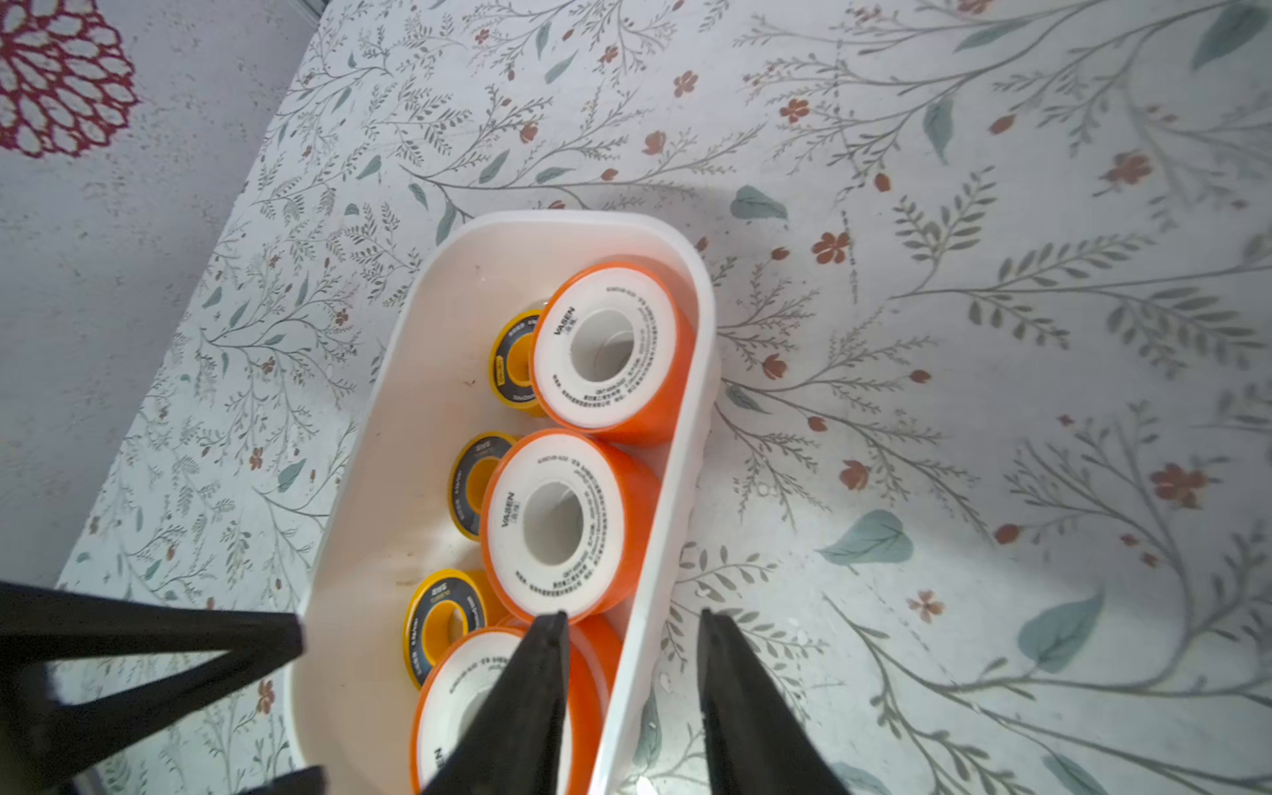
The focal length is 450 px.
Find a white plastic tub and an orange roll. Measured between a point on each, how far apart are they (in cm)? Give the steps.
White plastic tub: pixel (351, 697), depth ≈ 21.1 cm
Orange roll: pixel (611, 354), depth ≈ 20.2 cm
Offset in the image plane ≈ 19.5 cm
Depth offset = 21.1 - 20.2 = 0.9 cm
Total distance = sqrt(offset in the image plane^2 + depth offset^2) = sqrt(19.5^2 + 0.9^2) = 19.5 cm
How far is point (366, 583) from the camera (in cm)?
22.6
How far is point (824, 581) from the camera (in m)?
0.18
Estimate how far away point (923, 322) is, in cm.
19.2
